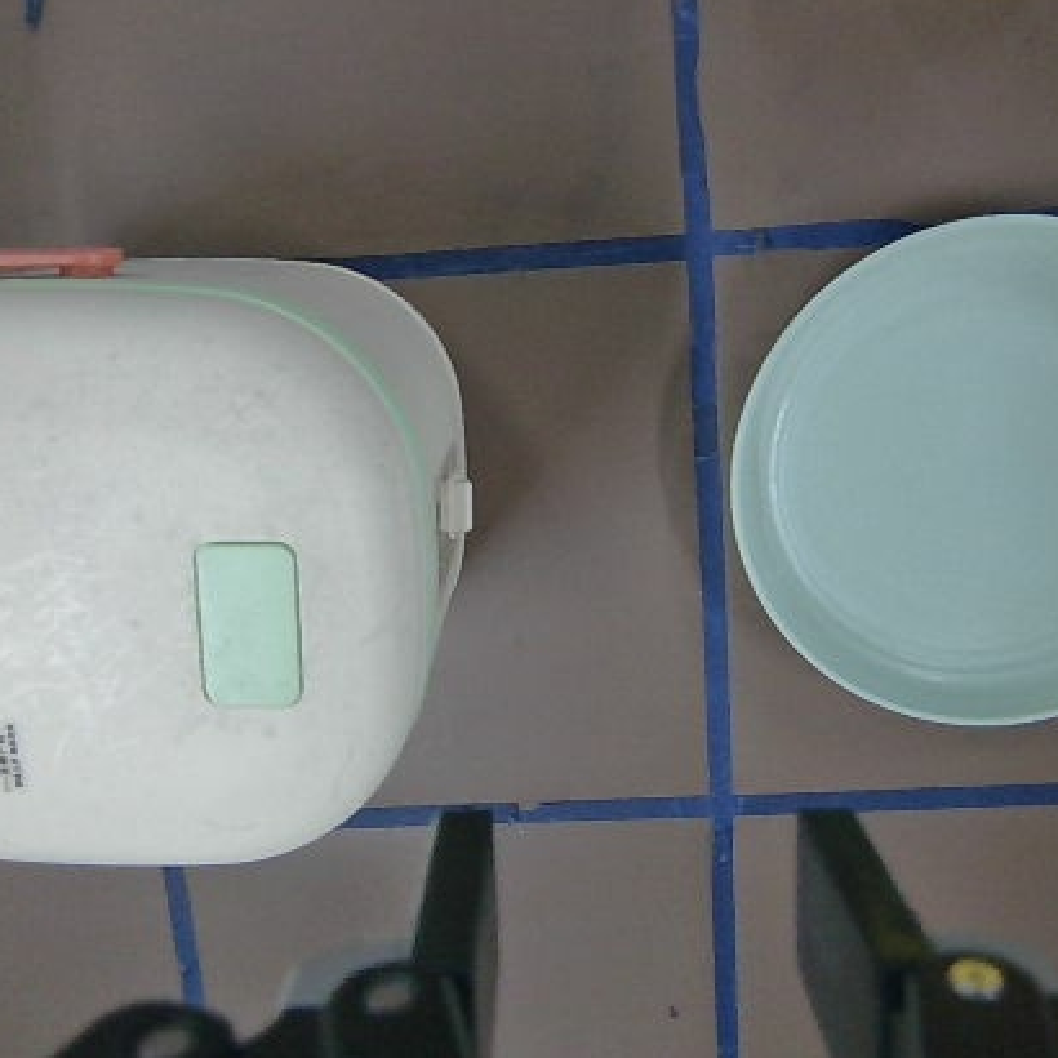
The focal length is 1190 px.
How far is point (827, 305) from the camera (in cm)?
44.4
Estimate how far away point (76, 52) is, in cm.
45.6
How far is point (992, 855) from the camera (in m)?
0.51
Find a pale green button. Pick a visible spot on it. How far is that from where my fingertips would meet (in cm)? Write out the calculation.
Where the fingertips would meet: at (645, 886), depth ≈ 16.0 cm
Pale green button: at (243, 576), depth ≈ 30.4 cm
Ahead = object depth - fingertip depth = 30.4 - 16.0 = 14.4 cm
Right of the fingertips ≈ -9.3 cm
Down from the fingertips ≈ -2.5 cm
Distance = √(ahead² + right² + down²) = √(14.4² + (-9.3)² + (-2.5)²) = 17.3 cm
